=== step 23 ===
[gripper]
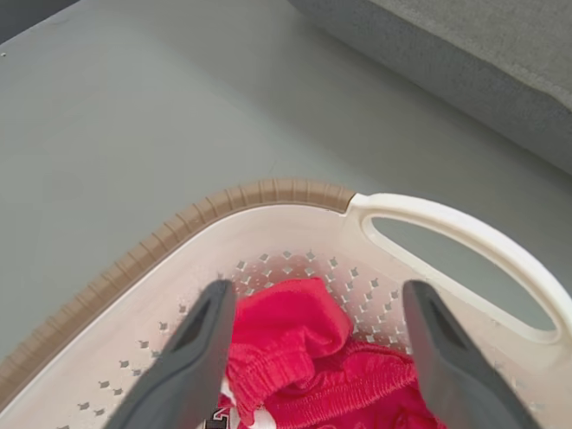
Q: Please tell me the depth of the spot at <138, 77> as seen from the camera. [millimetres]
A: ~521 mm
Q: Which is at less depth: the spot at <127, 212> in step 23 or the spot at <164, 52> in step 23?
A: The spot at <127, 212> in step 23
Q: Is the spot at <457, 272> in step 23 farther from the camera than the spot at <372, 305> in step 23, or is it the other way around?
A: The spot at <457, 272> in step 23
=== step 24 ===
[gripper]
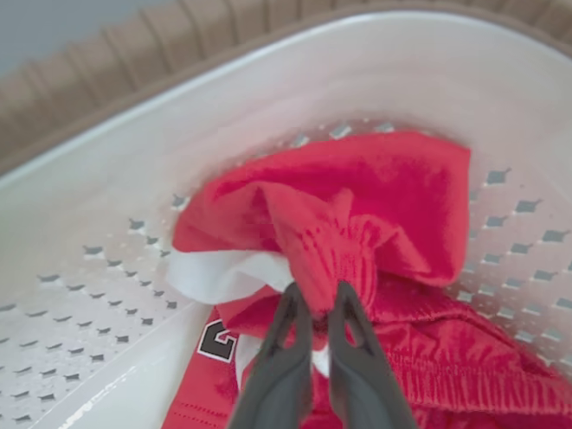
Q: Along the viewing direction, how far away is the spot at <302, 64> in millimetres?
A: ~105 mm
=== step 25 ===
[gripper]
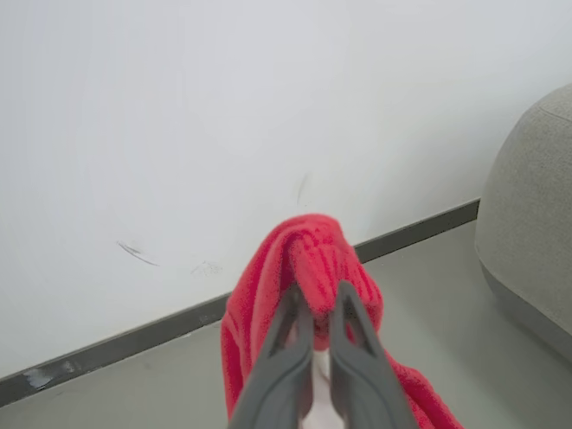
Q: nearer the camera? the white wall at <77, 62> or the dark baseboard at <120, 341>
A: The white wall
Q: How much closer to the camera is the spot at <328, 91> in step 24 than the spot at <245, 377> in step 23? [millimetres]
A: 91 mm
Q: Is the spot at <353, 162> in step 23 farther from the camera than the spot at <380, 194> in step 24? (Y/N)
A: Y
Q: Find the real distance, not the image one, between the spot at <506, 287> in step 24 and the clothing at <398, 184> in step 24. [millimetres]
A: ~68 mm
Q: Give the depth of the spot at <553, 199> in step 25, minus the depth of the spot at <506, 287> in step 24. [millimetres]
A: 295 mm
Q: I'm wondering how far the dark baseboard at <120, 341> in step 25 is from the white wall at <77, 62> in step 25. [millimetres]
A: ~435 mm
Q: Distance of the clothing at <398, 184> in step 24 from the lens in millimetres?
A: ~129 mm
